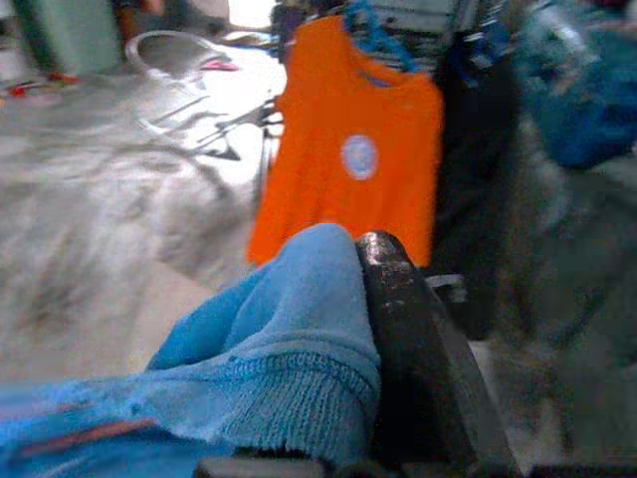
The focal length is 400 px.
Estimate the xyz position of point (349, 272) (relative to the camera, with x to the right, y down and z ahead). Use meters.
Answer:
(0.006, 0.007, 0.079)

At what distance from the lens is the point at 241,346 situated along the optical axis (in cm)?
7.5

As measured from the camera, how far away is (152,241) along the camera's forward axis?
1230 millimetres

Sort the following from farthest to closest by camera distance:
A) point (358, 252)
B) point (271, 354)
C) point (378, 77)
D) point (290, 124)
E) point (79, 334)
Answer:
point (79, 334)
point (290, 124)
point (378, 77)
point (358, 252)
point (271, 354)

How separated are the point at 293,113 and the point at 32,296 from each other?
848 mm

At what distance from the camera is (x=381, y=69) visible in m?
0.638

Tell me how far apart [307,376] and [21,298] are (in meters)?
1.260

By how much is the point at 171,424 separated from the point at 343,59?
710mm

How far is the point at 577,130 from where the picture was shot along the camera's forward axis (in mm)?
893

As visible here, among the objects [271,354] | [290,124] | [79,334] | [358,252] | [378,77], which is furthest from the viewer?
[79,334]

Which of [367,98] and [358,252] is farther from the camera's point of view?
[367,98]

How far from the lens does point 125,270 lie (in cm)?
113.9

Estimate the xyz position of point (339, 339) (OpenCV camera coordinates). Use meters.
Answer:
(0.003, 0.017, 0.064)

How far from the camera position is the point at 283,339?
0.067 meters

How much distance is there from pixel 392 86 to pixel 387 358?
0.636 m

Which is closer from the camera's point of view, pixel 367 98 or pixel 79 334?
pixel 367 98

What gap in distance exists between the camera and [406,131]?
26.09 inches

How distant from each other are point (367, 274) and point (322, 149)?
0.706 m

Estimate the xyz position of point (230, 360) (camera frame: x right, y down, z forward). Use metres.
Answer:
(-0.016, 0.023, 0.074)

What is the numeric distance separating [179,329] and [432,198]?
60.4cm

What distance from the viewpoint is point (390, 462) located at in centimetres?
7.0

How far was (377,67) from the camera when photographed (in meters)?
0.643

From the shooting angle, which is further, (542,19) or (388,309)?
(542,19)
